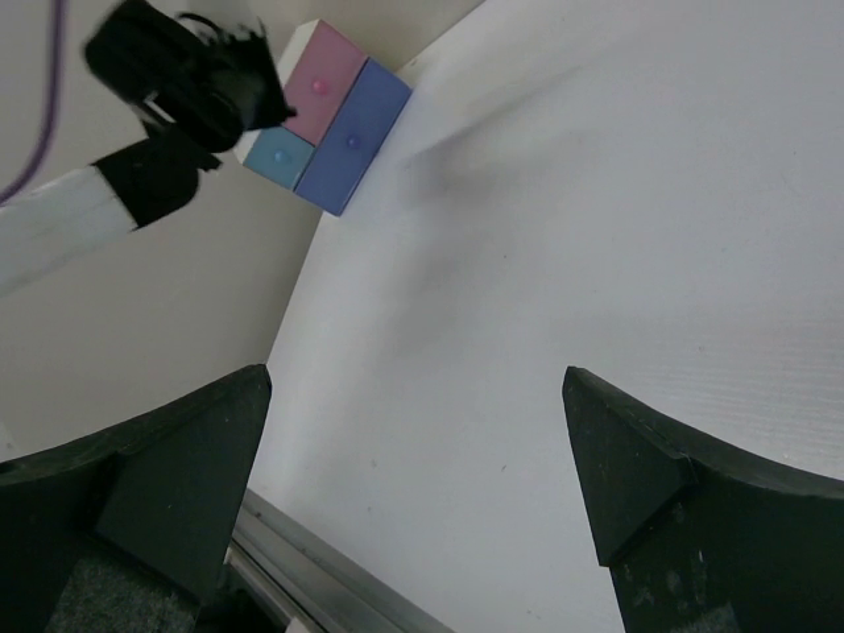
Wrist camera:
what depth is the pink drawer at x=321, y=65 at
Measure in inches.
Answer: About 28.4 inches
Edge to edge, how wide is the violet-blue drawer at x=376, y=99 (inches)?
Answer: About 3.0 inches
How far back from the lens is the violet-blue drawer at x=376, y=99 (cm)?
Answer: About 76.6 centimeters
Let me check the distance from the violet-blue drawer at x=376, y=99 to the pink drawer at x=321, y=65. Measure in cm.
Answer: About 9.1 centimeters
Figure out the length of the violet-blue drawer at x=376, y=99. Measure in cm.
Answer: About 22.2 centimeters
